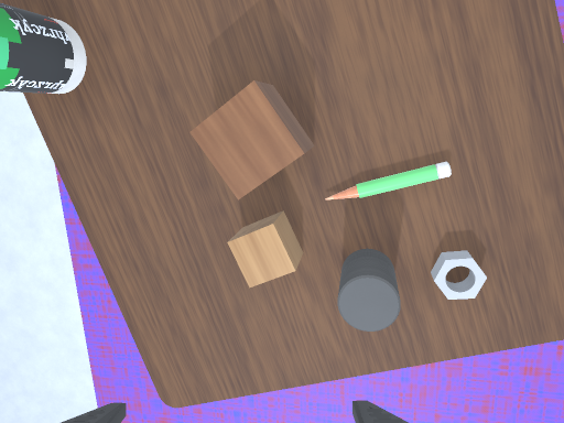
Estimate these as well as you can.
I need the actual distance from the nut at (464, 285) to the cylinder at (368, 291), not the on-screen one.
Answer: ~88 mm
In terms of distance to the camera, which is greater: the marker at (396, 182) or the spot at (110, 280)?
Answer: the spot at (110, 280)
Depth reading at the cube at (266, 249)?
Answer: ~299 mm
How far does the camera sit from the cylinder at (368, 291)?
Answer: ~273 mm
